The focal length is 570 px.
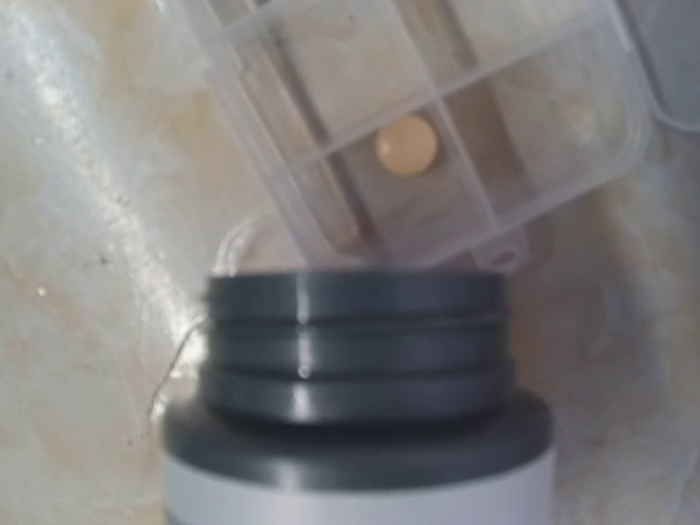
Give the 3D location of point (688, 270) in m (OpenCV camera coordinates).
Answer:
(0.077, 0.002, 0.120)

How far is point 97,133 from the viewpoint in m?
0.110

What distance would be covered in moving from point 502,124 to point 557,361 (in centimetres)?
5.5

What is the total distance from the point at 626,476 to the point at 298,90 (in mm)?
126

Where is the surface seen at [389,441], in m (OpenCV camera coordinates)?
(0.005, 0.023, 0.073)

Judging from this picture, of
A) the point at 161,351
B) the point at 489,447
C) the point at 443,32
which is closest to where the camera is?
the point at 489,447

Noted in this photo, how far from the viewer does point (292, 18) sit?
0.340ft

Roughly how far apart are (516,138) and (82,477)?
0.134m

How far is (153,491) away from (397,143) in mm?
106

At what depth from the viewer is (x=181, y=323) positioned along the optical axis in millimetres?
123

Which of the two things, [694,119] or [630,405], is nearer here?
[694,119]

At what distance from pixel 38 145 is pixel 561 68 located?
0.108 metres

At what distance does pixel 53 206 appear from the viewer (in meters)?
0.115

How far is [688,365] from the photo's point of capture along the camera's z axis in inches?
5.01

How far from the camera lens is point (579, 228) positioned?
4.59 inches

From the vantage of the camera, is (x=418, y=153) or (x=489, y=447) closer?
(x=489, y=447)

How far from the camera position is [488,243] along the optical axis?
4.63 inches

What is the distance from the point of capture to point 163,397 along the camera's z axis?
0.424ft

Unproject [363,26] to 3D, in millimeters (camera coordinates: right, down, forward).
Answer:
(3, -45, 104)

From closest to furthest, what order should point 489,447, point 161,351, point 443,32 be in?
point 489,447 → point 443,32 → point 161,351

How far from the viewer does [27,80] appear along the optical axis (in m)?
0.106

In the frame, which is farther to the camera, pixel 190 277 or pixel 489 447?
pixel 190 277

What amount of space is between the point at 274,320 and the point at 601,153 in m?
0.076
